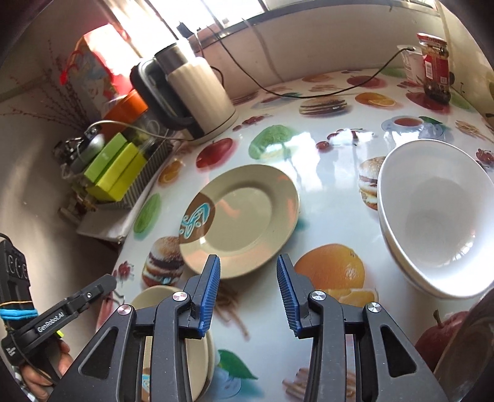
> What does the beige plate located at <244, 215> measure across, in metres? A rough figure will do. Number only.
0.14
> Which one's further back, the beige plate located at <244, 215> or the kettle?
kettle
